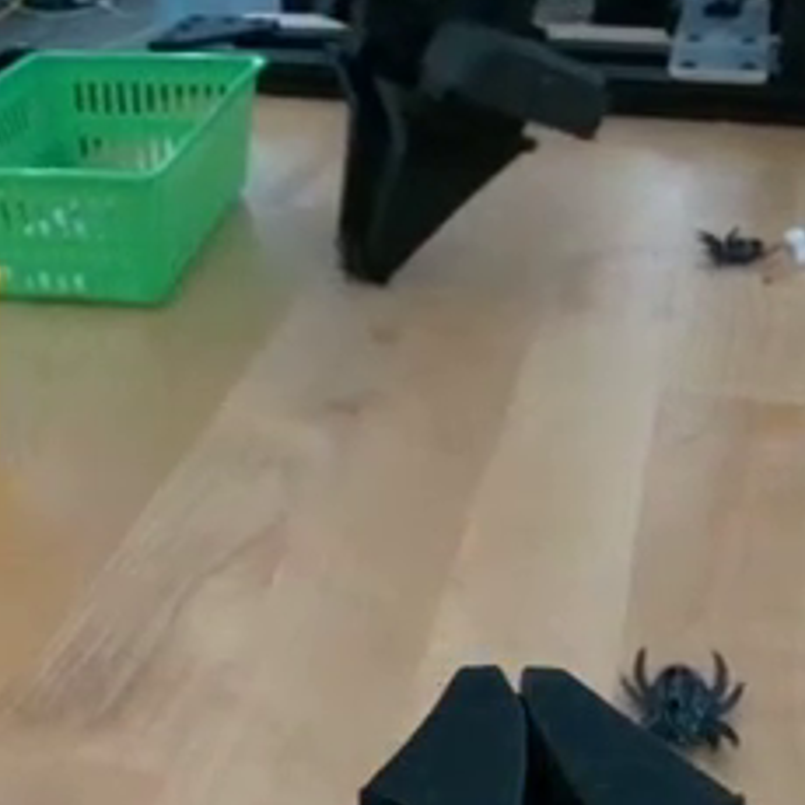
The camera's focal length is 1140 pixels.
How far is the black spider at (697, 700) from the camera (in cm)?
26.1
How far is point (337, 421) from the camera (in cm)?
36.3
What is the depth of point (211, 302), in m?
0.435
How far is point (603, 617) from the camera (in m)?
0.286
